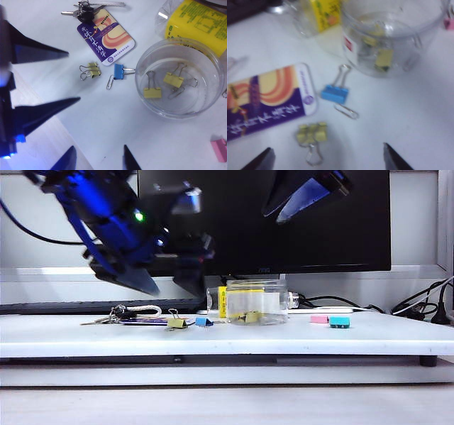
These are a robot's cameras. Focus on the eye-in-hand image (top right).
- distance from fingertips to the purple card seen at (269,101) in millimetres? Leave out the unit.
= 105
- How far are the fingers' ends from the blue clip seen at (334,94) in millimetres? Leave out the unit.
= 75
